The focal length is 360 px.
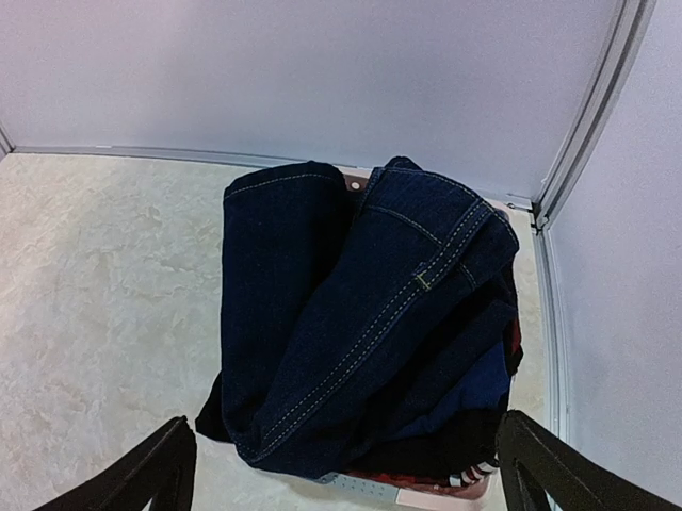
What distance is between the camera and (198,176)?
0.50m

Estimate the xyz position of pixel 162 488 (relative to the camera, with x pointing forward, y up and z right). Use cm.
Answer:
(7.5, -6.2, -4.8)

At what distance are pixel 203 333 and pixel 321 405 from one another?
0.22 m

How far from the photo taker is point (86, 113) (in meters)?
0.52

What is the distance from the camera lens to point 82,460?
0.26 m

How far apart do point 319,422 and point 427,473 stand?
0.323 ft

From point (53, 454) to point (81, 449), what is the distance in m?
0.04

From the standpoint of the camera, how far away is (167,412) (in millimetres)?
303

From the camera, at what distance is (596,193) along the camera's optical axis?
0.37 meters

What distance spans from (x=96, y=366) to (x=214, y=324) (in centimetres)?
15.1

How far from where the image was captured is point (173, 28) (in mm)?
383

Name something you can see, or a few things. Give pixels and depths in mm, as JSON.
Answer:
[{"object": "brighter blue cloth", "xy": [482, 381], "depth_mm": 211}]

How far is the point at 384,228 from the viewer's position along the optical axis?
223 mm

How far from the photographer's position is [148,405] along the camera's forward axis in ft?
1.00

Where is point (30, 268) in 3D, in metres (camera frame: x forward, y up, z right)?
(0.401, -0.022, -0.464)

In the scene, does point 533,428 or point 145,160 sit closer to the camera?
point 533,428

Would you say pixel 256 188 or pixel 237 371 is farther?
pixel 256 188

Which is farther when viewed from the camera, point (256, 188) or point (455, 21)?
point (455, 21)
